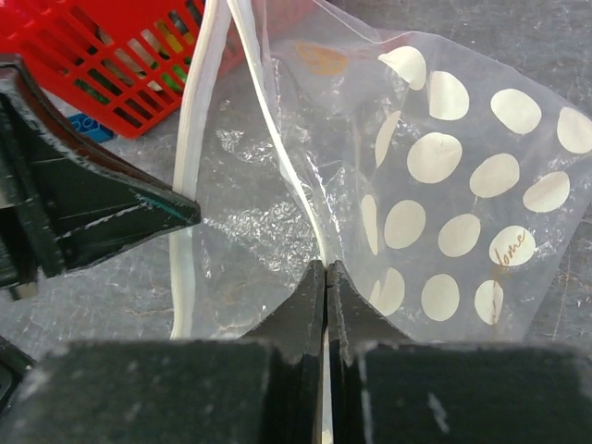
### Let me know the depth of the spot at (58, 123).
That's 0.198m.

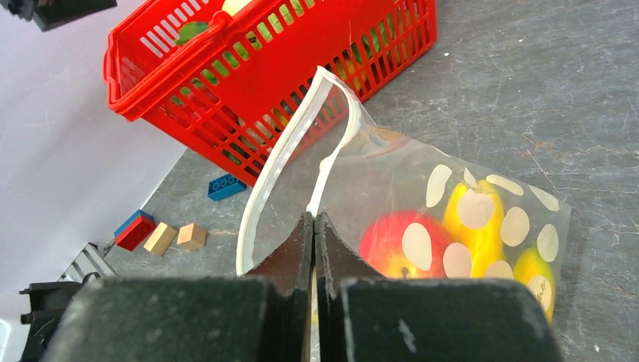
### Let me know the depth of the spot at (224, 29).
That's 0.325m.

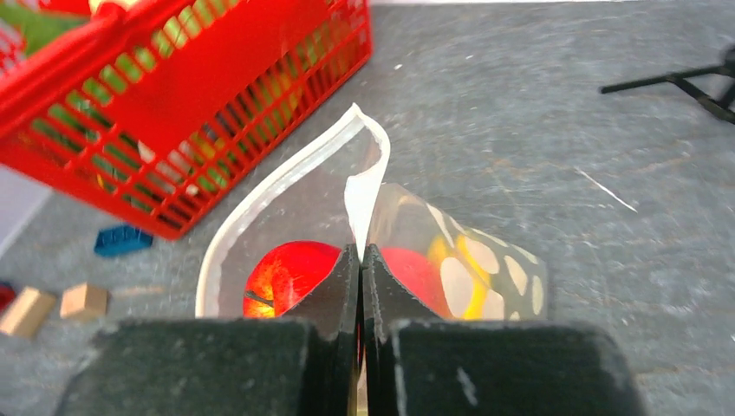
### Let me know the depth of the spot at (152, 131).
That's 0.347m.

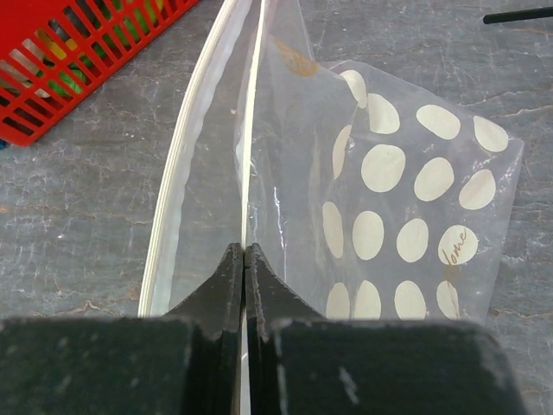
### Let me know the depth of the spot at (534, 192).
That's 0.346m.

